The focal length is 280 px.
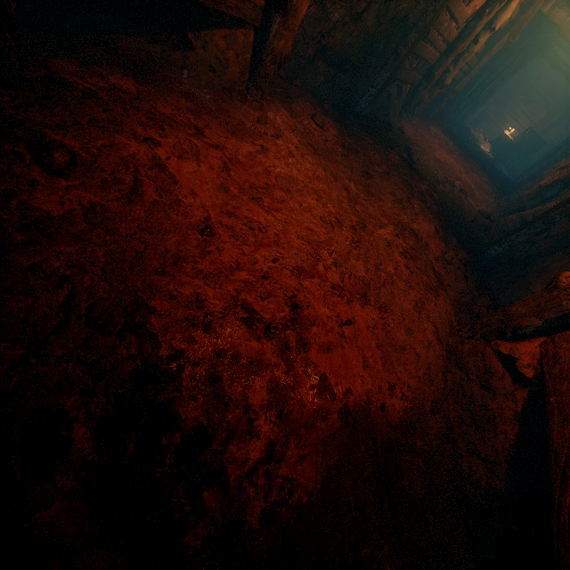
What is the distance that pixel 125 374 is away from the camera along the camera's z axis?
1.53m

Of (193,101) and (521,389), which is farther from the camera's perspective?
(193,101)

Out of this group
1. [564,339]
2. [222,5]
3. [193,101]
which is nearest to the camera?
[564,339]

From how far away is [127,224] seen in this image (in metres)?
1.95

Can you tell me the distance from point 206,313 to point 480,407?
8.88ft

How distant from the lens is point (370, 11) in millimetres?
4848

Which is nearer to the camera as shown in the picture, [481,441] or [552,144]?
[481,441]

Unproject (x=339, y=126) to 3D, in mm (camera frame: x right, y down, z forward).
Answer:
(998, -2896, 5191)

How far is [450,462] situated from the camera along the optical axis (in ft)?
8.13

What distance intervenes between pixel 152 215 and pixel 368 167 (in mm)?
3931

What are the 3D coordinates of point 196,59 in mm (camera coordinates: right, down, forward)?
(-1004, -2559, 3230)

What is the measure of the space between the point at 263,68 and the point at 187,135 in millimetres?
1543

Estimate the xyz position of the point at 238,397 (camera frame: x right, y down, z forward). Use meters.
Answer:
(-0.28, 0.68, 1.71)

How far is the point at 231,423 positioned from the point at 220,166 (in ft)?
7.77

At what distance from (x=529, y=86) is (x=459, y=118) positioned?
21.5 ft

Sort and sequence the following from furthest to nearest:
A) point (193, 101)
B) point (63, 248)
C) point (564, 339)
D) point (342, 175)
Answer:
point (342, 175) > point (193, 101) > point (564, 339) > point (63, 248)

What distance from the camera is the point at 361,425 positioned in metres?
2.09

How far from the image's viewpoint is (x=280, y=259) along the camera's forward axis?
2.57 meters

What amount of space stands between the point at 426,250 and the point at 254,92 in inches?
128

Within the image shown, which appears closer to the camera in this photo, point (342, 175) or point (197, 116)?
point (197, 116)

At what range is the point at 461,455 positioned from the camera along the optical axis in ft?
8.32

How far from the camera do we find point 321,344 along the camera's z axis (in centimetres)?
222

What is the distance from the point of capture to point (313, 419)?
1.90 metres
